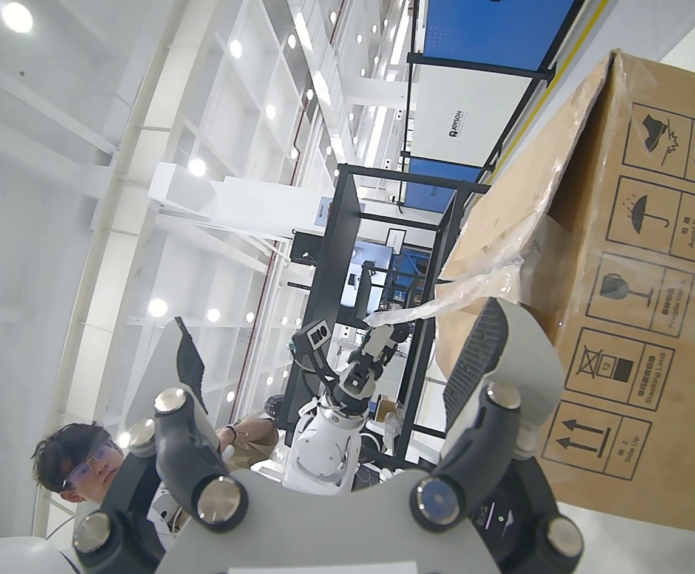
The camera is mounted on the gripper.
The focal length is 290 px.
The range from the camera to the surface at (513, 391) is 2.7 inches.
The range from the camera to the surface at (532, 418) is 2.8 inches.
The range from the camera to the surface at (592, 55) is 63.6 inches.
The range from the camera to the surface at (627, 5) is 50.9 inches.
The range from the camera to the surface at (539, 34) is 77.5 inches.
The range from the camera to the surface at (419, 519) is 2.4 inches.
